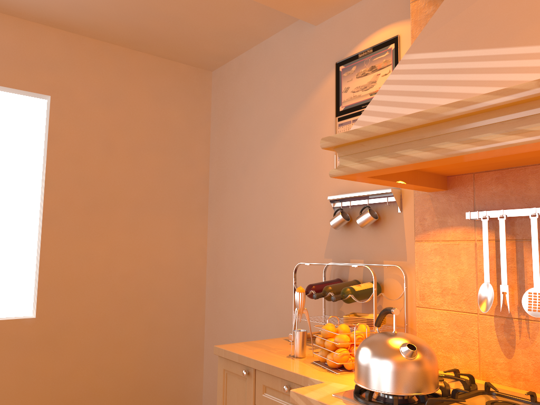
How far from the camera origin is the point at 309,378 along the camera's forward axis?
1608 millimetres

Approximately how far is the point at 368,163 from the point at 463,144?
30cm

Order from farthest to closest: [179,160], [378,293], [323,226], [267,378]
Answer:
[179,160] > [323,226] > [378,293] > [267,378]

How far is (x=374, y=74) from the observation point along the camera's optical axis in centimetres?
230

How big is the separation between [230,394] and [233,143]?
1.79 meters

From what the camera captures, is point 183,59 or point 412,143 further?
point 183,59

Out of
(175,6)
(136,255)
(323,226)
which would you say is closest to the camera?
(323,226)

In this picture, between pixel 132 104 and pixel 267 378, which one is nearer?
pixel 267 378

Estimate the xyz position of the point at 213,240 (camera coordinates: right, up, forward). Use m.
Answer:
(-0.41, -0.28, 3.43)

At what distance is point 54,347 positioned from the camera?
2.82 m

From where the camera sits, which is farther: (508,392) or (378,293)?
(378,293)

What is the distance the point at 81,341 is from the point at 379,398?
2187 millimetres

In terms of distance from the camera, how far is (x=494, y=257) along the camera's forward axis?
1599mm

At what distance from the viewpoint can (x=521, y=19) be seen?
3.96 ft

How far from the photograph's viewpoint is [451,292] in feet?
5.63

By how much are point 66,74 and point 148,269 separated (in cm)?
138

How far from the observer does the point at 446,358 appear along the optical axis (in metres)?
1.71

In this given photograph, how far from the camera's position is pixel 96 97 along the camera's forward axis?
309cm

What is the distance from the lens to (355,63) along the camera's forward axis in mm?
2408

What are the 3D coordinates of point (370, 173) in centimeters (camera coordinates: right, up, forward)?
(30, 9, 142)

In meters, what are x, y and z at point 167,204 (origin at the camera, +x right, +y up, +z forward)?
(-0.73, -0.02, 3.34)

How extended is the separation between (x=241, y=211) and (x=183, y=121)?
854mm

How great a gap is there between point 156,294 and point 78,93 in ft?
4.70
